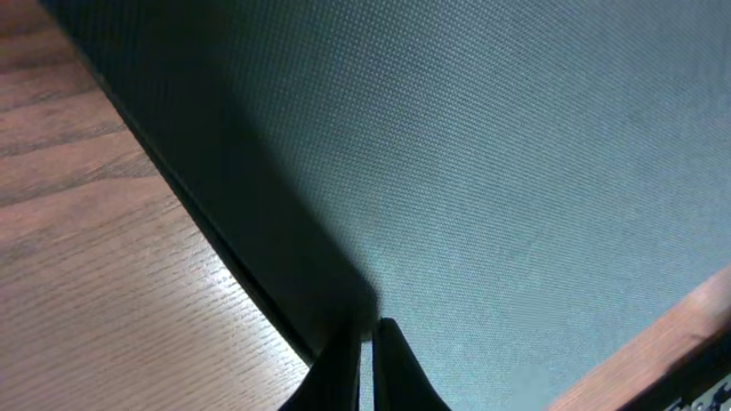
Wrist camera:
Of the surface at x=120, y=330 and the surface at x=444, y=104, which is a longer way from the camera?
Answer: The surface at x=120, y=330
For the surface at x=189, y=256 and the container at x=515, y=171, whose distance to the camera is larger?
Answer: The surface at x=189, y=256
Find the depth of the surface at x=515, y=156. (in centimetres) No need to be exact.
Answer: ~10 cm
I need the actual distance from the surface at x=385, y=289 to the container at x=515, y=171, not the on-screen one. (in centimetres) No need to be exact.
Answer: ~5 cm
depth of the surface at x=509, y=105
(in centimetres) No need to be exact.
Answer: ~10 cm
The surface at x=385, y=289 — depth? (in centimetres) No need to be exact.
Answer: ~10 cm
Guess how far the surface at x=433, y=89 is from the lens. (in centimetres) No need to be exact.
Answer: ~9 cm
